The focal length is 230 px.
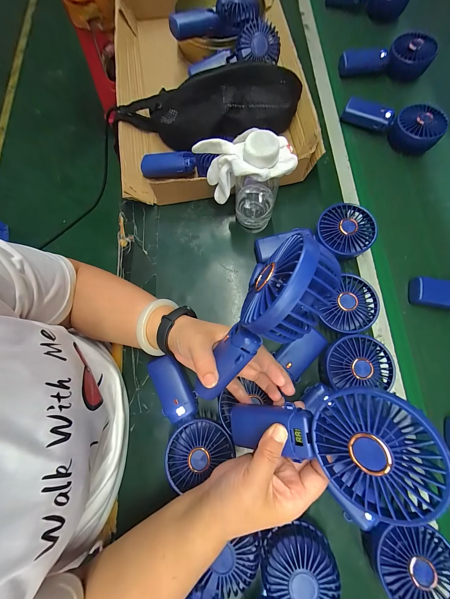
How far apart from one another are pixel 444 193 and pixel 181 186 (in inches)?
19.21

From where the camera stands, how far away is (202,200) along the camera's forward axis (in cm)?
43.5

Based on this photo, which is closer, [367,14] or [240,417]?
[240,417]

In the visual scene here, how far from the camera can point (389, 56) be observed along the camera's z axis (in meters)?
0.490

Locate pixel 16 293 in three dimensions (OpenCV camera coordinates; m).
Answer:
(-0.218, -0.006, 0.246)

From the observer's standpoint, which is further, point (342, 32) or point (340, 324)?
point (342, 32)

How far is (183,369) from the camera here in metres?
0.353

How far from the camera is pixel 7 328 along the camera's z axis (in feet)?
0.657

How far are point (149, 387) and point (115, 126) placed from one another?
19.18 inches

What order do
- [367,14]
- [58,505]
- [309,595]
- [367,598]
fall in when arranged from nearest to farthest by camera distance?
[58,505] → [309,595] → [367,598] → [367,14]

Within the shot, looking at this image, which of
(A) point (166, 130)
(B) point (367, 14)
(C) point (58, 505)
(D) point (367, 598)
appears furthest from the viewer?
(B) point (367, 14)

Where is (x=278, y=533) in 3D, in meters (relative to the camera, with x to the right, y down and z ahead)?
(0.067, 0.289, 0.289)

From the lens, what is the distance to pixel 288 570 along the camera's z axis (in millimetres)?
260

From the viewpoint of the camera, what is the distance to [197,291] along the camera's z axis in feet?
1.308

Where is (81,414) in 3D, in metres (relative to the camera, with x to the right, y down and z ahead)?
(-0.143, 0.115, 0.233)

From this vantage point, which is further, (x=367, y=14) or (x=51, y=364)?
(x=367, y=14)

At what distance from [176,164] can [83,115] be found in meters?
1.295

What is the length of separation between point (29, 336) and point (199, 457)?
23.4cm

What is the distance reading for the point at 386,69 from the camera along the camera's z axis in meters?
0.481

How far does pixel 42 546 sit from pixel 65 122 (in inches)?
69.16

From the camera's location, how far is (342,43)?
25.34 inches

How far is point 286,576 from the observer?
259 millimetres

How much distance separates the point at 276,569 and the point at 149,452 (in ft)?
0.652
